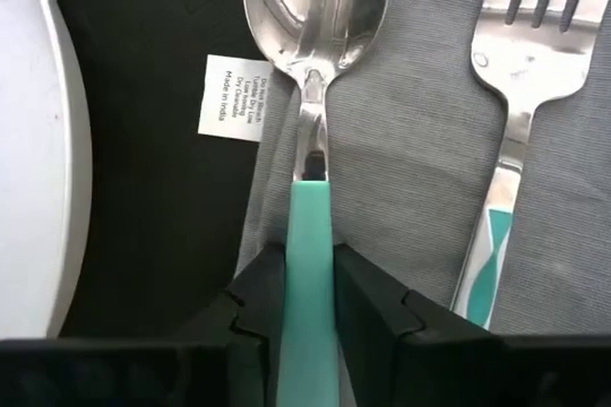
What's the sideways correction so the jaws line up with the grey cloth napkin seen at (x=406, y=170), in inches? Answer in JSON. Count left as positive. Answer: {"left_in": -0.9}
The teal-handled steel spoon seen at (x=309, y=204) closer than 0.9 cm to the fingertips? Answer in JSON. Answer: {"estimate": false}
